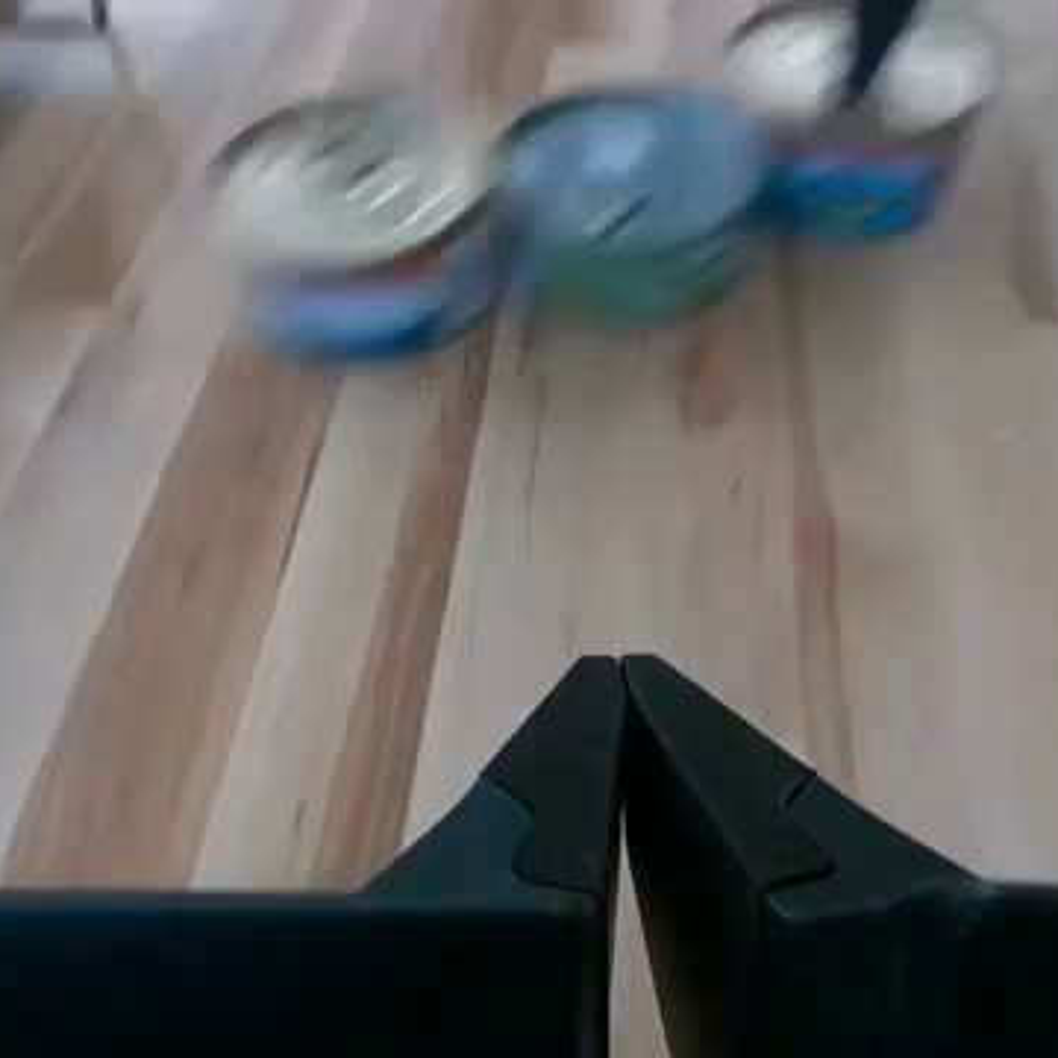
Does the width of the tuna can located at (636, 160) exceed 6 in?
No.
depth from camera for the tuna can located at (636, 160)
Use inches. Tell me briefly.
The depth is 11.3 in.
